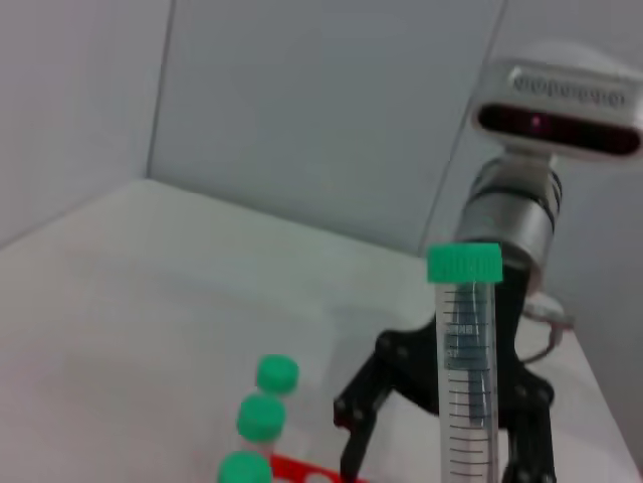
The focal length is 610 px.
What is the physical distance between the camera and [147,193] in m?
0.74

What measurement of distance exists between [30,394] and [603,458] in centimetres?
43.2

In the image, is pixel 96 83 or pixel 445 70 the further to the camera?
pixel 445 70

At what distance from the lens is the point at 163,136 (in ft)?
2.53

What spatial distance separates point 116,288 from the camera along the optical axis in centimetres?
54.0

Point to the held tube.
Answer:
(467, 362)

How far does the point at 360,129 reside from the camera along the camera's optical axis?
73.4 cm

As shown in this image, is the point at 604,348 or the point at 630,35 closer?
the point at 630,35

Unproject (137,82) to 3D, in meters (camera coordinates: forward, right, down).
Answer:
(0.681, -0.196, -0.179)

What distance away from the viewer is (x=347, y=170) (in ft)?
2.48

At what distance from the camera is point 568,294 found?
2.575ft

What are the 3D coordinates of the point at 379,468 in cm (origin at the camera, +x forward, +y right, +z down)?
(42.2, 4.4, 15.4)

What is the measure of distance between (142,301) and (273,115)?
12.22 inches

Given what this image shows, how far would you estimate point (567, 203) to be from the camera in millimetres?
742

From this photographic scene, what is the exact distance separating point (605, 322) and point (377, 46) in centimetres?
45.2

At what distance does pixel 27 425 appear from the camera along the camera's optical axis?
379mm

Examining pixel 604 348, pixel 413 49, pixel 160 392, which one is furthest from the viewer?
pixel 604 348

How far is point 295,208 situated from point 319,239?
59 millimetres
